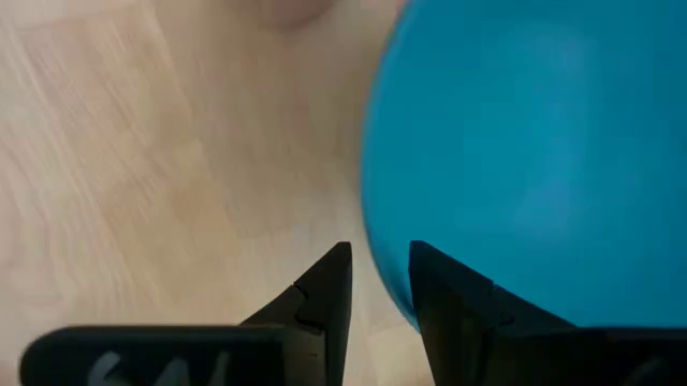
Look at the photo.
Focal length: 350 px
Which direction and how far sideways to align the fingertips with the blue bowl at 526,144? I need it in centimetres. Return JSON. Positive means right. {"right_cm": 7.1}
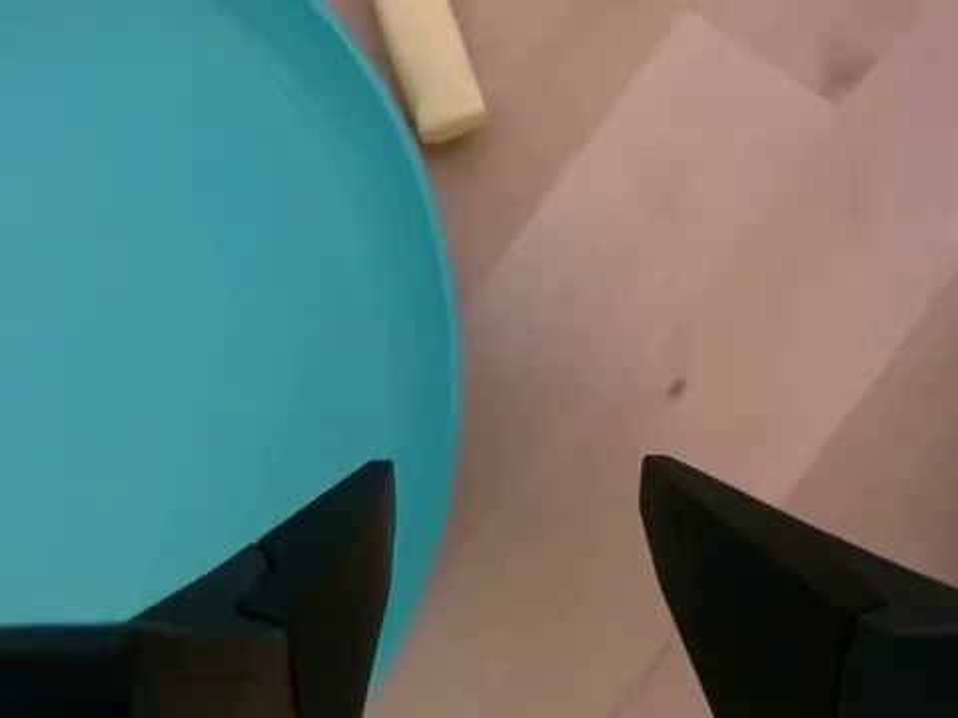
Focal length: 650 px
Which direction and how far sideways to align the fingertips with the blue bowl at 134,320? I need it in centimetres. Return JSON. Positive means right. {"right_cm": -9.4}
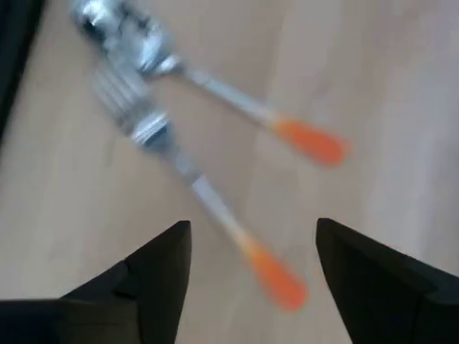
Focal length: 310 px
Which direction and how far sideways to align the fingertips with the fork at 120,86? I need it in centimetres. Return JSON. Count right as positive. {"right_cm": -7.6}
